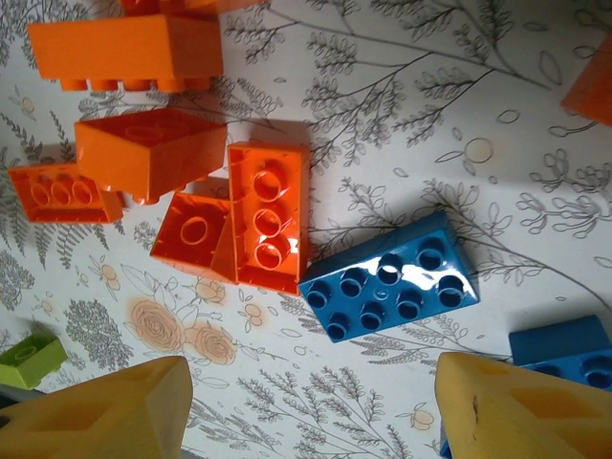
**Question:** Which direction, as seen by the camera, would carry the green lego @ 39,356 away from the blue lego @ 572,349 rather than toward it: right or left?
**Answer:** left

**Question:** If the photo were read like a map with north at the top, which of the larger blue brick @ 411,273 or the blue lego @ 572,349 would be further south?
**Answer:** the blue lego

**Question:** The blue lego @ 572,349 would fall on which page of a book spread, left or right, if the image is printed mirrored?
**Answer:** left

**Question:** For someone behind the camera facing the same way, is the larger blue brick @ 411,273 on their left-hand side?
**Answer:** no

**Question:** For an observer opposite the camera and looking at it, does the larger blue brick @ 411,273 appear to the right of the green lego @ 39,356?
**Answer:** no

